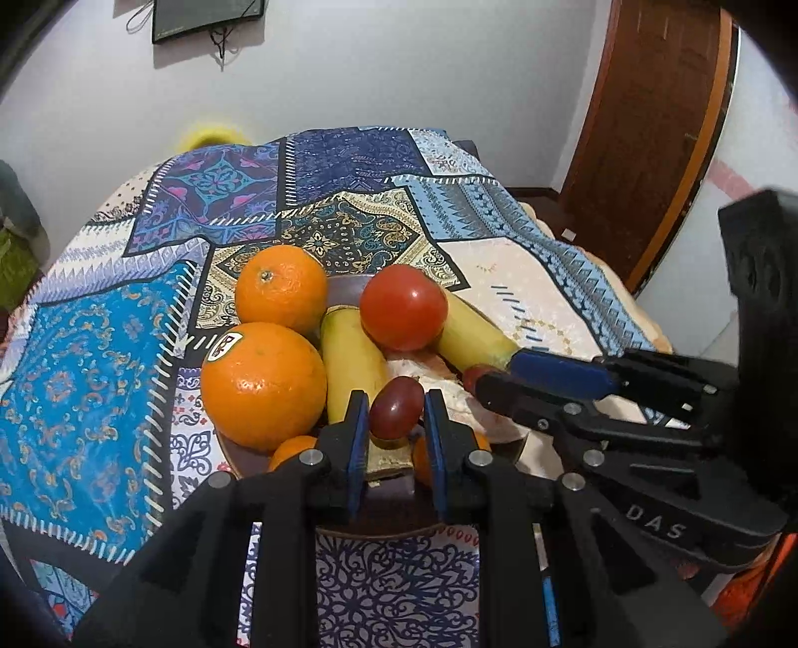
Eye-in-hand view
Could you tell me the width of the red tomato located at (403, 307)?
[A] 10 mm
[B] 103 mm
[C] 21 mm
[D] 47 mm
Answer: [D]
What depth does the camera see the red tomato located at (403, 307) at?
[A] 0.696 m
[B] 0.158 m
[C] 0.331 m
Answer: [B]
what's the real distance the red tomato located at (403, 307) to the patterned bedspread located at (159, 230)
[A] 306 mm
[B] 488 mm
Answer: [A]
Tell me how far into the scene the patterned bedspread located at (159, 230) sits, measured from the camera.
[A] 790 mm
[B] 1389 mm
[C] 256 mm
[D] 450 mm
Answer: [C]
